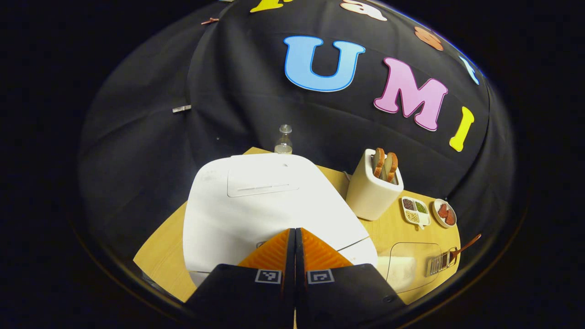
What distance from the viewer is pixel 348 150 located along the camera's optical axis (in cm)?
59.1

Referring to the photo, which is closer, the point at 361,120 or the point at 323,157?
the point at 361,120

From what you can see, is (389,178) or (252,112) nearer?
(389,178)

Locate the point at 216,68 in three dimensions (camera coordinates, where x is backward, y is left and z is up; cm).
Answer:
(-49.0, 37.8, 55.9)

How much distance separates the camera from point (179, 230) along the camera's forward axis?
266 millimetres

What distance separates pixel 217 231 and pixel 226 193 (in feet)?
0.233

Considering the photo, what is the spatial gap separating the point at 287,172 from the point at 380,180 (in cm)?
23.0

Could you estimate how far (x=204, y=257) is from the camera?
111mm

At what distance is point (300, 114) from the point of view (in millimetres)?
561

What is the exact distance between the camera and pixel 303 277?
67mm

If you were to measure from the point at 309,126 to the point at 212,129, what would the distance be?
1.666 feet

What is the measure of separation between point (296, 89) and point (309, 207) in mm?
526

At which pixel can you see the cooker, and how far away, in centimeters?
(265, 205), 19.0 centimeters

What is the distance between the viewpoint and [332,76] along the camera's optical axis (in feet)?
1.469

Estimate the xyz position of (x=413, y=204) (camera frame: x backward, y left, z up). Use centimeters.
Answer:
(-43.5, -50.2, -17.5)

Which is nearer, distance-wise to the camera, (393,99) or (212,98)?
(393,99)

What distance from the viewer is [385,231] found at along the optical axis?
13.83 inches

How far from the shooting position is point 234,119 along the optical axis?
637 mm
